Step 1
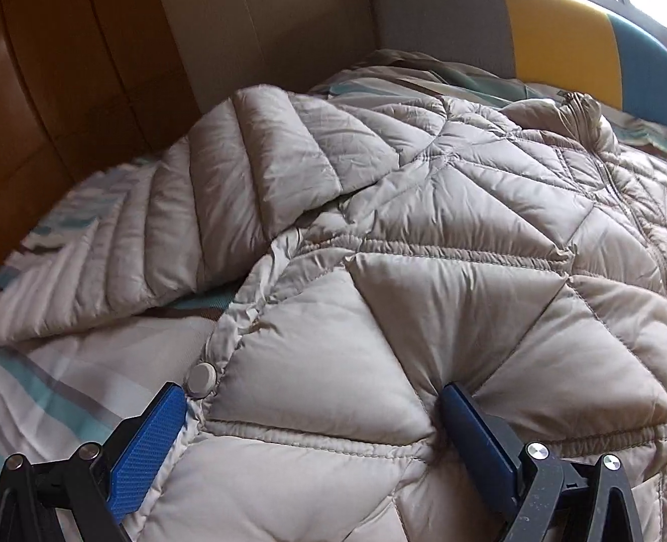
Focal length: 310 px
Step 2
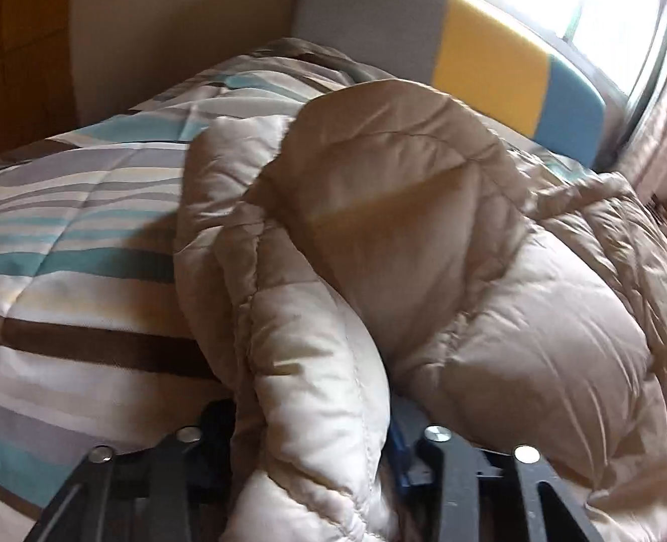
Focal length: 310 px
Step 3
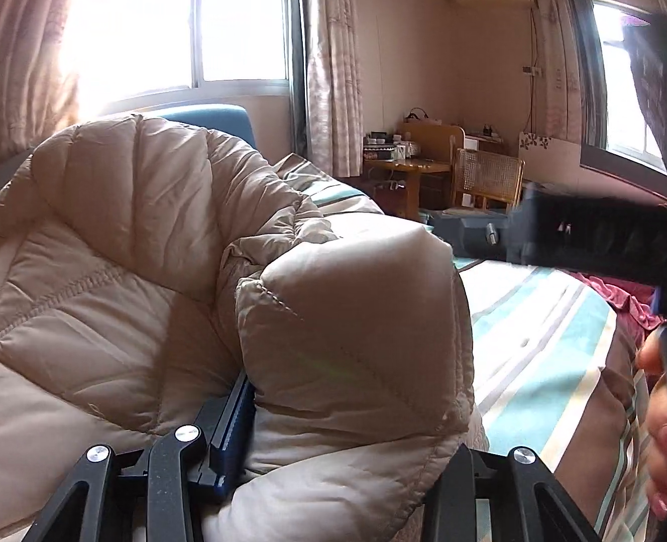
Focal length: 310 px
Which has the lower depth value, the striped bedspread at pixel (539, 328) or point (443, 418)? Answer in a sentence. Point (443, 418) is closer.
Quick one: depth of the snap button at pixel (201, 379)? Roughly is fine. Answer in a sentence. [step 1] Its depth is about 10cm.
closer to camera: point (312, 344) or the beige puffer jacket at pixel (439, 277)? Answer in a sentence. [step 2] Point (312, 344) is nearer.
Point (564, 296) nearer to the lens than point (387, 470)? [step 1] No
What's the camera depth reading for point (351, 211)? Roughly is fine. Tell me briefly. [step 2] Roughly 10cm.
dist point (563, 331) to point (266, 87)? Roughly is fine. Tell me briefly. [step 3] Estimated: 161cm.
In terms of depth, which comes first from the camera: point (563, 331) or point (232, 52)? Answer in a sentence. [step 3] Point (563, 331) is in front.
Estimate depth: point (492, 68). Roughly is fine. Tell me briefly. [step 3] Roughly 202cm from the viewpoint.
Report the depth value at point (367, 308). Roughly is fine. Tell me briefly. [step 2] About 11cm from the camera.
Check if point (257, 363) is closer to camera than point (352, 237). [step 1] Yes
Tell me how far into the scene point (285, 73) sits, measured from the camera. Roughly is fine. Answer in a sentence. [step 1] I'd say 111cm.
